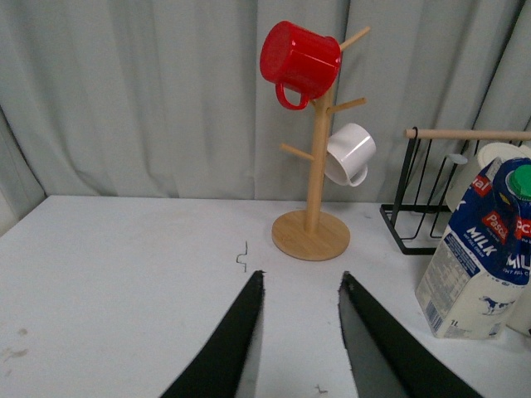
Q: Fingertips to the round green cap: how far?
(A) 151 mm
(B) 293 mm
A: B
